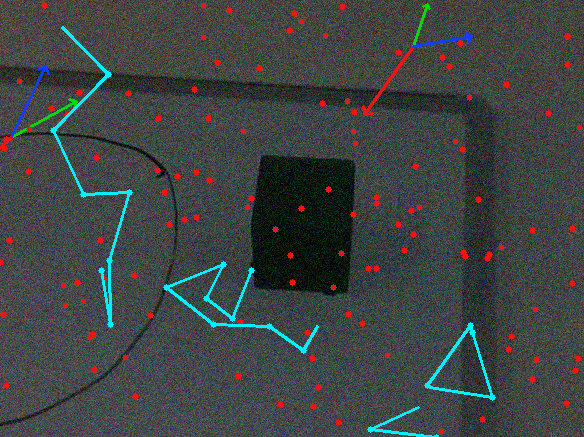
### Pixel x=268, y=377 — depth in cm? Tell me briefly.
The camera is separated from pixel x=268, y=377 by 44.6 cm.

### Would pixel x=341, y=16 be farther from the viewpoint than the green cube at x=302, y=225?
yes

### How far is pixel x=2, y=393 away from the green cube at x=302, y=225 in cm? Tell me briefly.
A string stretched from pixel x=2, y=393 to the green cube at x=302, y=225 would measure 16.2 cm.

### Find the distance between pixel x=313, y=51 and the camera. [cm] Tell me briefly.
Measured from the camera, pixel x=313, y=51 is 64.1 cm away.

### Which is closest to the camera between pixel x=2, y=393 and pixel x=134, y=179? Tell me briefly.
Between pixel x=2, y=393 and pixel x=134, y=179, the one closer to the camera is pixel x=2, y=393.

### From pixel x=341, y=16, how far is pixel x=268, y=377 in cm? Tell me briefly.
The Euclidean distance from pixel x=341, y=16 to pixel x=268, y=377 measures 31.6 cm.

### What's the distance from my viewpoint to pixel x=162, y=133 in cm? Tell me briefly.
The camera sees pixel x=162, y=133 at a depth of 58.0 cm.

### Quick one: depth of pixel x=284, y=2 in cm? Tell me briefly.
Seen from the camera, pixel x=284, y=2 lies at a depth of 68.5 cm.

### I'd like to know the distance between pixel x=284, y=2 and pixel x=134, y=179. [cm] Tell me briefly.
The distance from pixel x=284, y=2 to pixel x=134, y=179 is 20.6 cm.

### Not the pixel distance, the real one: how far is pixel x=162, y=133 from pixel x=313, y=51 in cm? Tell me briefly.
The real-world distance between pixel x=162, y=133 and pixel x=313, y=51 is approximately 12.7 cm.

